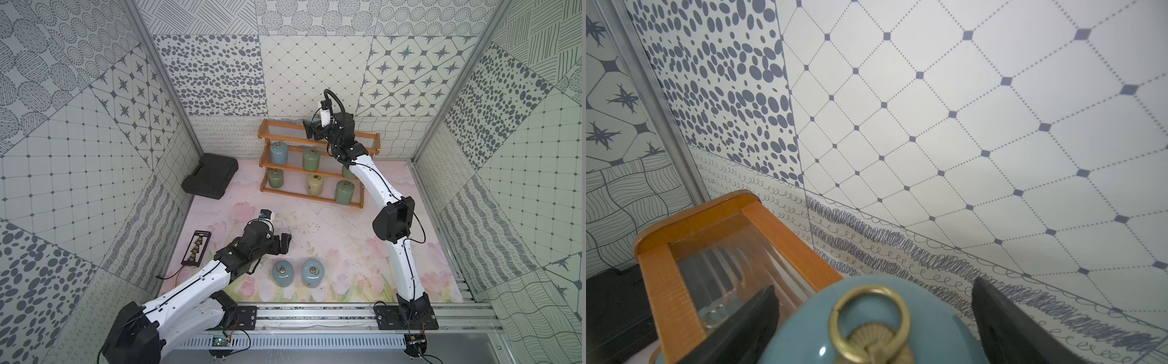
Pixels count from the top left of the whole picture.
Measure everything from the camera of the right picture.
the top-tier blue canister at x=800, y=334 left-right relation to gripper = Left.
